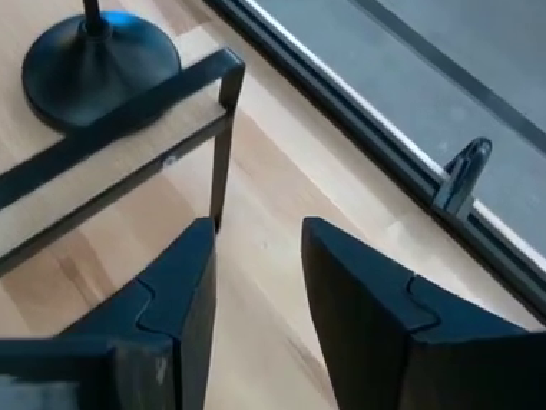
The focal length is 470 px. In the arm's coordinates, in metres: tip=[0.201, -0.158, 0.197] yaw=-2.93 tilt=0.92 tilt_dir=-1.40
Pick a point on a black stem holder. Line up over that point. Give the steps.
Black stem holder: pixel (103, 56)
Going straight down, the gripper lands at: (225, 377)
Offset right in the image ≈ -0.058 m
Offset up in the image ≈ 0.097 m
Image right, in the arm's axes = (cos(yaw), sin(yaw)) = (cos(-2.93), sin(-2.93)) = (-0.978, -0.210)
Image up, in the arm's axes = (-sin(yaw), cos(yaw)) = (0.210, -0.978)
Move = offset right · image right + offset up · image up = -0.058 · (-0.978, -0.210) + 0.097 · (0.210, -0.978) = (0.077, -0.083) m
Goal = tip + move = (0.201, -0.158) + (0.077, -0.083) = (0.278, -0.241) m
Length of the move = √(0.077² + (-0.083)²) = 0.113 m
Lined up before the move (within 0.02 m)? 0.113 ≥ 0.02, so no
